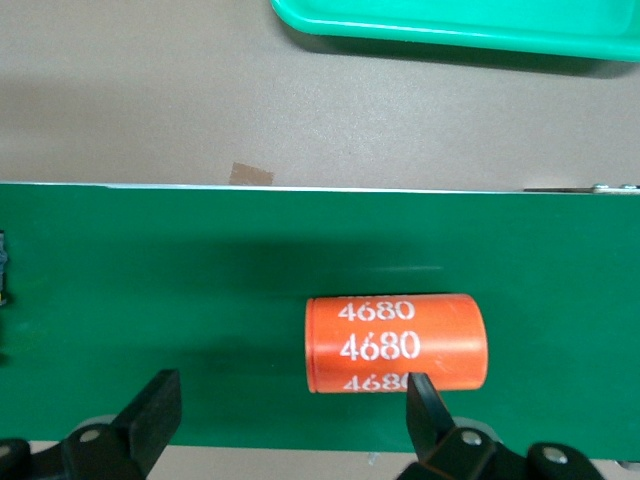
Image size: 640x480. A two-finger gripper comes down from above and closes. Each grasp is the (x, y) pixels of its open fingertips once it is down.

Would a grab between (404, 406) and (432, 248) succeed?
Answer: Yes

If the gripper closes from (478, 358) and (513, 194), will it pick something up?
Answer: No

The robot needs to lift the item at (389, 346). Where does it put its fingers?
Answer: [[376, 407], [405, 248]]

